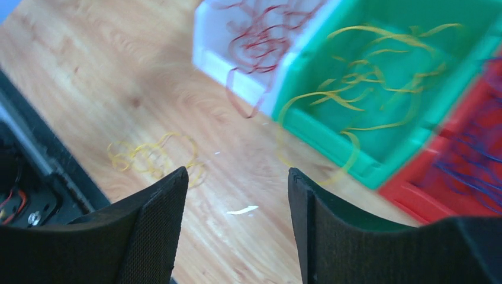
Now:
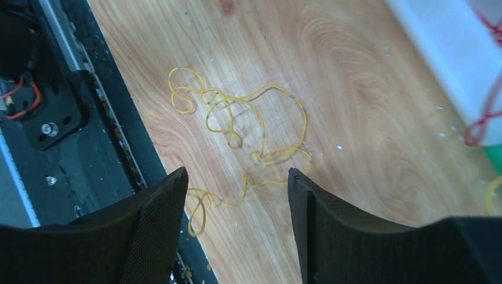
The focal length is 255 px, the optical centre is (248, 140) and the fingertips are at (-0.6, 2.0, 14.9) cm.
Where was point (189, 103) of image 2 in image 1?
[125, 164]
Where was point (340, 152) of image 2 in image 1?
[218, 155]
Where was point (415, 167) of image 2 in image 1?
[259, 146]
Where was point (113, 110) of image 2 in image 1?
[80, 191]
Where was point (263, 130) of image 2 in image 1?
[173, 161]
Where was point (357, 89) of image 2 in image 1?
[215, 117]
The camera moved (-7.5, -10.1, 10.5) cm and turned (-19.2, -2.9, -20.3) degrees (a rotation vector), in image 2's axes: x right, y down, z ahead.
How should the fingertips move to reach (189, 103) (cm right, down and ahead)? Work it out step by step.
Match in image 1: (125, 164)
Lens distortion: small
Without the rotation = (125, 164) rotated by (19.2, 2.9, 20.3) degrees = (149, 35)
Disparity in y = 35 - 103 = -68 px
Pixels from centre = 35 - 140 = -105 px
Depth = (focal length · move down - pixels from centre · move ahead) / disparity = (255 · (-10.1) - (-105) · 10.5) / (-68) = (-2575.5 - (-1102.5)) / (-68) = -1473 / (-68) = 21.7 cm
Right of the camera = (x - centre x) · depth / focal length = (189 - 248) · 21.7 / 255 = -5.0 cm
Down from the camera = (y - centre y) · depth / focal length = (103 - 140) · 21.7 / 255 = -3.1 cm
From the fingertips = (right, down, depth) - fingertips = (-5.0, -3.1, 21.7) - (-0.6, 2.0, 14.9) = (-4.4, -5.1, 6.8) cm
If I closed now, would that point be between the fingertips? no
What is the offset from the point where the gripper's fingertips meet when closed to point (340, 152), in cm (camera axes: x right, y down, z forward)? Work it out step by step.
Match in image 1: (218, 155)
Lens distortion: small
Without the rotation = (218, 155) rotated by (19.2, 2.9, 20.3) degrees = (242, 60)
Disparity in x = 242 - 340 = -98 px
Pixels from centre = 242 - 248 = -6 px
Depth = (focal length · move right - pixels from centre · move ahead) / disparity = (255 · (-7.5) - (-6) · 10.5) / (-98) = (-1912.5 - (-63)) / (-98) = -1849.5 / (-98) = 18.9 cm
Right of the camera = (x - centre x) · depth / focal length = (340 - 248) · 18.9 / 255 = 6.8 cm
Down from the camera = (y - centre y) · depth / focal length = (152 - 140) · 18.9 / 255 = 0.9 cm
From the fingertips = (right, down, depth) - fingertips = (6.8, 0.9, 18.9) - (-0.6, 2.0, 14.9) = (7.4, -1.1, 4.0) cm
If I closed now, would that point be between the fingertips? no
